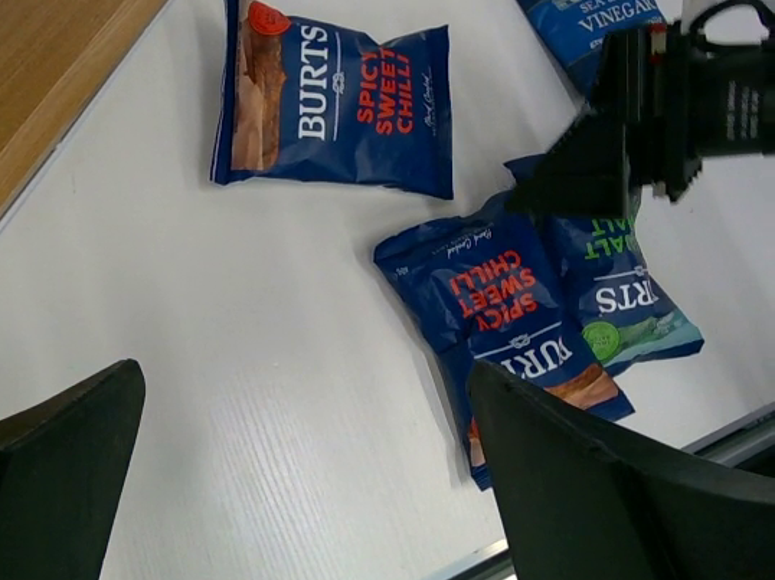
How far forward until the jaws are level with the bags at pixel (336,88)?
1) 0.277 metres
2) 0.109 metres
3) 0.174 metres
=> 1)
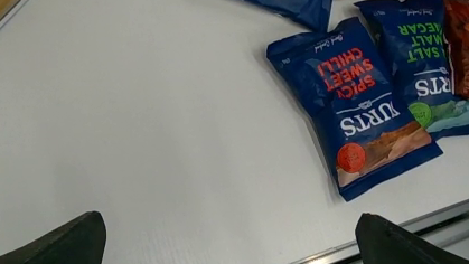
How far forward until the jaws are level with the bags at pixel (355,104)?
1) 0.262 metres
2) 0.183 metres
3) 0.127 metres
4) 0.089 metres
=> 1)
